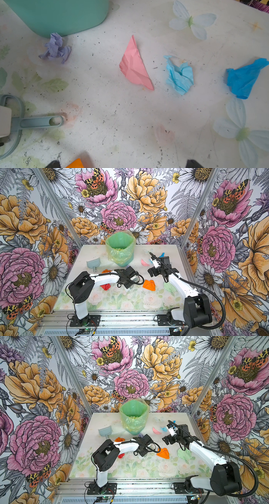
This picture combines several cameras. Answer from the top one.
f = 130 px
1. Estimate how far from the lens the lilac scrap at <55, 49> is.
It's 24.5 centimetres away.
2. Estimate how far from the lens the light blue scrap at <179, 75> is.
It's 24.5 centimetres away.
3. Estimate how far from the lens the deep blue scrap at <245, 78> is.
It's 27.0 centimetres away.
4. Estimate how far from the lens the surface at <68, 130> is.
It's 21.3 centimetres away.
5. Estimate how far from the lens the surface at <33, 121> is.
It's 21.1 centimetres away.
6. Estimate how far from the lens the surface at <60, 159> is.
It's 19.6 centimetres away.
